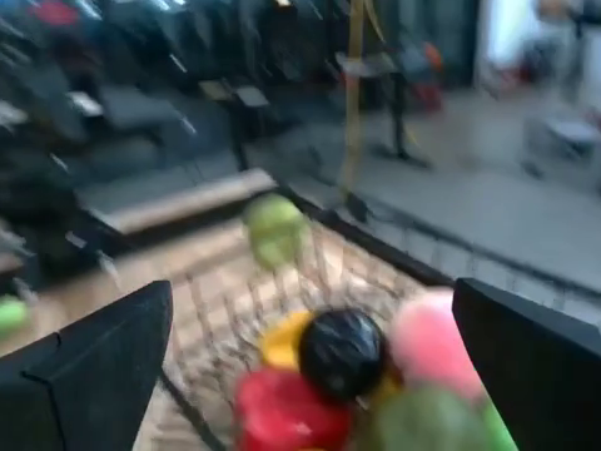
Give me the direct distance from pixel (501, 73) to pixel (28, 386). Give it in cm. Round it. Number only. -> 511
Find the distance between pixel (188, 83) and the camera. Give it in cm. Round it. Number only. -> 337
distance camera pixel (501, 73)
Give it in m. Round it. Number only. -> 4.38
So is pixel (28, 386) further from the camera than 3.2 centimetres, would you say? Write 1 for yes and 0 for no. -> 1
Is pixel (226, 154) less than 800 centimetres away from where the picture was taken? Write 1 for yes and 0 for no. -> 1
